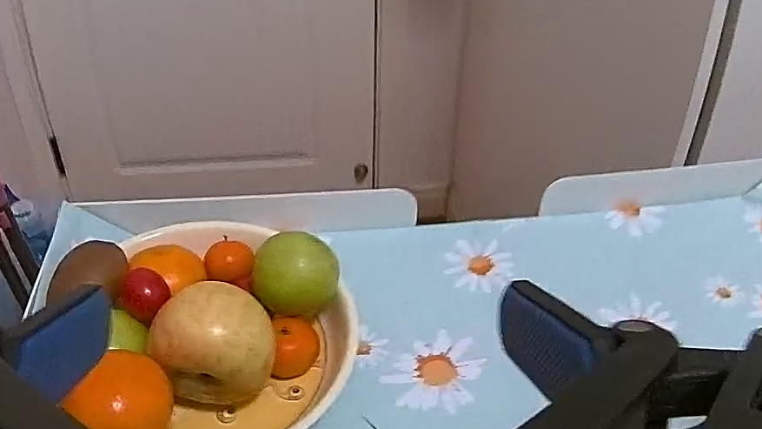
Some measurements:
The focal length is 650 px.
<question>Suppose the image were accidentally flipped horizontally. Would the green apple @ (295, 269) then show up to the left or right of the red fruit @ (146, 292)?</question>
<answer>left</answer>
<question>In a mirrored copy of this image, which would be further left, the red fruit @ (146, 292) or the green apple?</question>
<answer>the green apple</answer>
